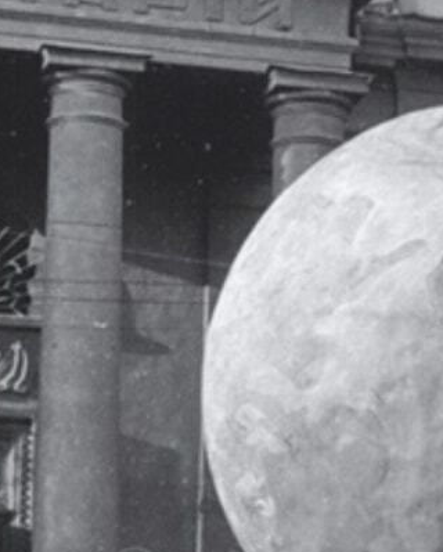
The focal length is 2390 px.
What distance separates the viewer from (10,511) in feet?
96.0

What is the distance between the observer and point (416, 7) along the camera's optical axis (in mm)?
33078

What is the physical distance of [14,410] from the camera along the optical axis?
29540 millimetres

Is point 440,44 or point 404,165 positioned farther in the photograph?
point 440,44

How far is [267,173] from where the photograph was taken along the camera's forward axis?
31.1 m

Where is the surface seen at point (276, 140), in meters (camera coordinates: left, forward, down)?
(-0.64, 28.01, -1.58)

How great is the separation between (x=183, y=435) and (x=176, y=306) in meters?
1.66

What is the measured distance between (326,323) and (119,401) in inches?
819

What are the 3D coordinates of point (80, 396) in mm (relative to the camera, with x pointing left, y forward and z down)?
(1537, 26144, 1317)

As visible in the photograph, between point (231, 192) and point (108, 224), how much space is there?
14.8ft

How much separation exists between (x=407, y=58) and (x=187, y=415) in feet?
18.4

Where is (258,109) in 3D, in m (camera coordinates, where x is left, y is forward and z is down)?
(-0.46, 29.99, -2.07)

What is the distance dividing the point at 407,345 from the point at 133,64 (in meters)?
20.1

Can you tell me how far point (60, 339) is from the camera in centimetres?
2644

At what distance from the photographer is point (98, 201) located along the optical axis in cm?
2673

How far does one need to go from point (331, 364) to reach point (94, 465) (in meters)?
18.5

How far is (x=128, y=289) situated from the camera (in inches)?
1200

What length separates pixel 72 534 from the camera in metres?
25.7

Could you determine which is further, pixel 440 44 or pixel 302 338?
pixel 440 44

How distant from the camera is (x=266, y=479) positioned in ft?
25.9

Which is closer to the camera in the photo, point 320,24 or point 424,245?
point 424,245
